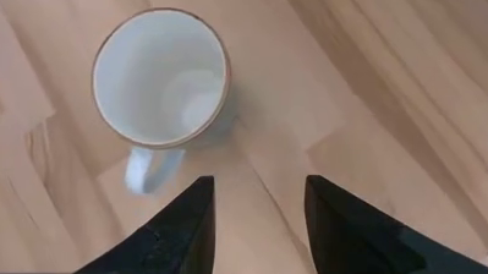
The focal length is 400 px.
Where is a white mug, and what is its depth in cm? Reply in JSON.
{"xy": [163, 60], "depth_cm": 31.0}
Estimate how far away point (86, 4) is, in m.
0.410
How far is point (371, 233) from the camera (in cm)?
7.2
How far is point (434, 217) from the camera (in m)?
0.332
